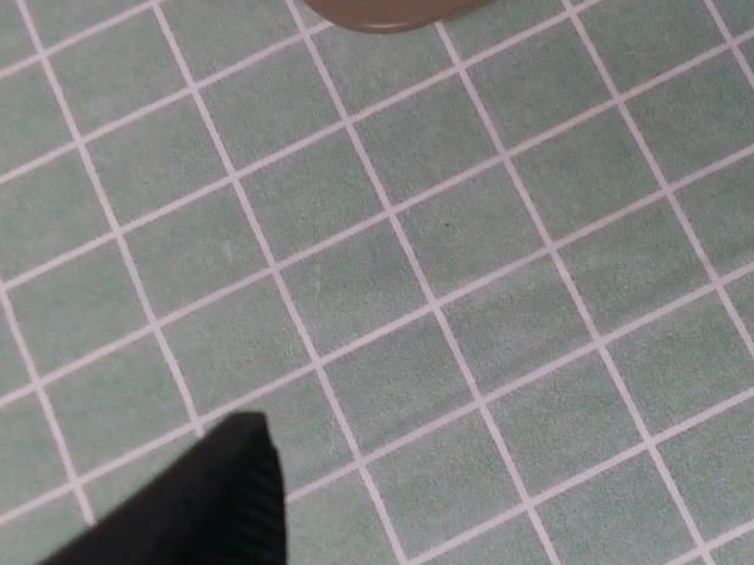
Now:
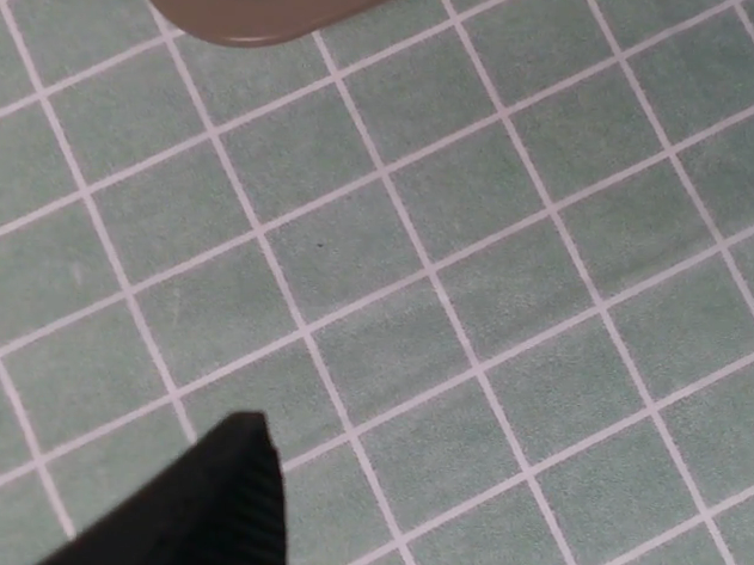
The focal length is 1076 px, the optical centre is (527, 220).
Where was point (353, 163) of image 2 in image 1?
[476, 147]
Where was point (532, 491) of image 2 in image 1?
[653, 460]
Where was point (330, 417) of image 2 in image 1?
[460, 386]
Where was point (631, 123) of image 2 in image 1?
[743, 107]
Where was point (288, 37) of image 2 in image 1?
[420, 24]
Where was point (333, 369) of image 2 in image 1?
[462, 341]
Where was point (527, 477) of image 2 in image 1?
[649, 446]
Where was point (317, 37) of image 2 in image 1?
[441, 31]
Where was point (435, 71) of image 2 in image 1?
[553, 60]
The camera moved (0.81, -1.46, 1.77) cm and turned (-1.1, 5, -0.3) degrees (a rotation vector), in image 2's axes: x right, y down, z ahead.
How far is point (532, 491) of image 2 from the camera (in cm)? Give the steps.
Match in image 1: (653, 460)
Lens distortion: small
Without the rotation = (653, 460) rotated by (1.1, -5, 0.3) degrees = (557, 437)
Shift in y = 437 - 491 = -54 px
Pixels from centre = 437 - 220 = 217 px
Depth = (focal length * move down - pixels from centre * move ahead) / shift = (1076 * (-1.46) - 217 * 1.77) / (-54) = (-1570.96 - 384.09) / (-54) = -1955.05 / (-54) = 36.2 cm
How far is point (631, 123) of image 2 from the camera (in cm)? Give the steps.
Match in image 1: (743, 107)
Lens distortion: small
Without the rotation = (743, 107) rotated by (1.1, -5, 0.3) degrees = (648, 89)
Shift in y = 89 - 123 = -34 px
Pixels from centre = 89 - 220 = -131 px
Depth = (focal length * move down - pixels from centre * move ahead) / shift = (1076 * (-1.46) - (-131) * 1.77) / (-34) = (-1570.96 - (-231.87)) / (-34) = -1339.09 / (-34) = 39.4 cm
